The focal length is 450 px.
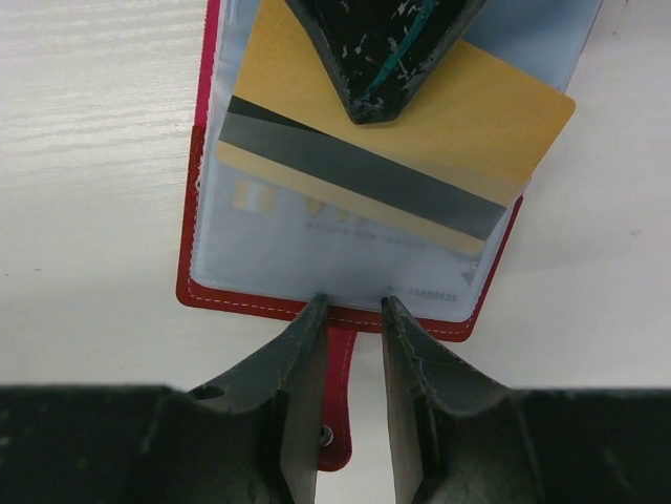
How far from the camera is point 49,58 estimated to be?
12.2cm

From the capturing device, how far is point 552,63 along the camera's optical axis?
12.3cm

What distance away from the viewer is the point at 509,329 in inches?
6.60

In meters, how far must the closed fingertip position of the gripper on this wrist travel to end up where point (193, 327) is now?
0.06

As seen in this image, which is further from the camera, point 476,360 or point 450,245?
point 476,360

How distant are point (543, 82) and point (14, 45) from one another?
14.1 centimetres

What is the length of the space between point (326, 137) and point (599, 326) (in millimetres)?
131

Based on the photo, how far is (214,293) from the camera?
148 mm

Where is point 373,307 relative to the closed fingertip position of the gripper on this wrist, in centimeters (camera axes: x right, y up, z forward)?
(0.7, -0.1, 0.2)

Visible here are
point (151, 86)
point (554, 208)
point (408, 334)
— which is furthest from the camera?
point (554, 208)

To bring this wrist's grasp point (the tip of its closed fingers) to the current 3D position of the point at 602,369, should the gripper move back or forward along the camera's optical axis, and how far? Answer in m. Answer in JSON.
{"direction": "forward", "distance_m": 0.030}

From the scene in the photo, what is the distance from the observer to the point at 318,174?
0.13m

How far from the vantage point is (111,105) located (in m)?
0.13

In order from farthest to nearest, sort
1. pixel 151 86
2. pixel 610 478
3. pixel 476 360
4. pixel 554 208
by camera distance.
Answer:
pixel 476 360, pixel 554 208, pixel 151 86, pixel 610 478

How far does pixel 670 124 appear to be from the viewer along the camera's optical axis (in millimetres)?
142

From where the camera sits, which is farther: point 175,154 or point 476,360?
point 476,360

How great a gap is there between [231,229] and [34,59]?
0.07m

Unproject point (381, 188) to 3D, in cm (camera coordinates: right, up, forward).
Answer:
(1.3, 1.8, 13.0)

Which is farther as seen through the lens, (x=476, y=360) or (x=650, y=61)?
(x=476, y=360)

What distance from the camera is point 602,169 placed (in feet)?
0.48

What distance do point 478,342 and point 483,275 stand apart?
3.4 centimetres

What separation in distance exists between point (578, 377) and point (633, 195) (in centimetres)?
7.7

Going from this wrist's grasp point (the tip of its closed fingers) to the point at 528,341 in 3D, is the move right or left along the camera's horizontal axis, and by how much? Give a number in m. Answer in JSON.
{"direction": "right", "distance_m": 0.069}

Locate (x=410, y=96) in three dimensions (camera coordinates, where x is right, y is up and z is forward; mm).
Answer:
(17, 36, 104)

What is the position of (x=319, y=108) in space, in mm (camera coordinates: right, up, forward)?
(-4, 37, 117)

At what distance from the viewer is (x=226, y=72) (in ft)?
0.38

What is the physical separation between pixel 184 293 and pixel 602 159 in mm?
144
